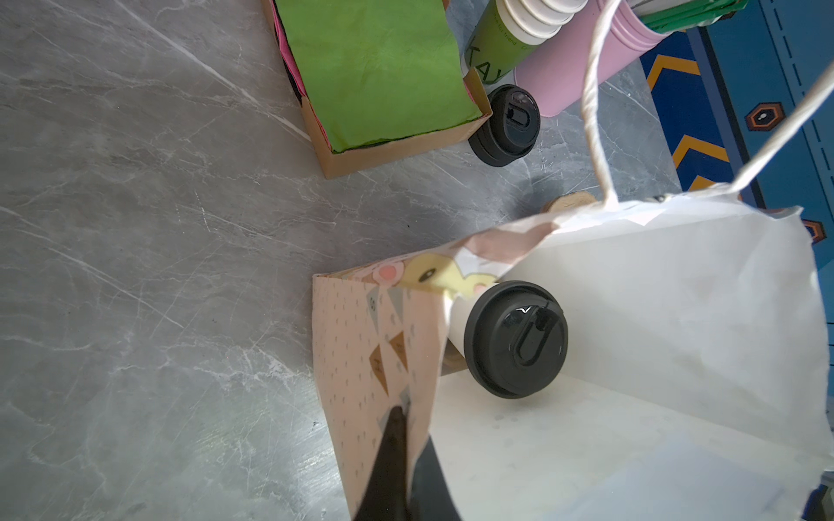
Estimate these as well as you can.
If someone slid the black lid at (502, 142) over to the green napkin at (375, 51), would it travel up or down in the frame? -> up
In the picture, would the black lid be moved right or left to get to the cardboard box at (354, 159)? -> left
Please state how far the green napkin at (375, 51) has to travel left/right, up/down and forward/back, in directions relative to the camera, to get to the cardboard box at (354, 159). -> 0.8 inches to the left; 4.6 inches down; 0.5 inches back
Considering the gripper fingers open to 1 inch, is the black lid narrow enough to fit between them? (Y/N) -> N
